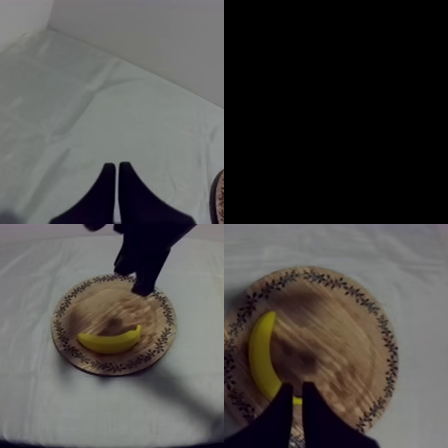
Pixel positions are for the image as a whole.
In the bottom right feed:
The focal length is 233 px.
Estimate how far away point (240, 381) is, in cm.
32.6
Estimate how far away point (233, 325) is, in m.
0.33
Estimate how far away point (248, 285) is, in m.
0.35
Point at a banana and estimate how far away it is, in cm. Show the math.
Pixel: (259, 352)
Edges: (260, 318), (268, 397)
Span in pixels = √((268 - 260)² + (397 - 318)²) = 79 px
Actual span ≈ 11.6 cm
Depth = focal length × actual span / span in pixels = 233 × 11.6 / 79 = 34.2 cm
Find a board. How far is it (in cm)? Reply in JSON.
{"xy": [338, 338], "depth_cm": 37.3}
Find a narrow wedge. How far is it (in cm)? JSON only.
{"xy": [263, 368], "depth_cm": 31.4}
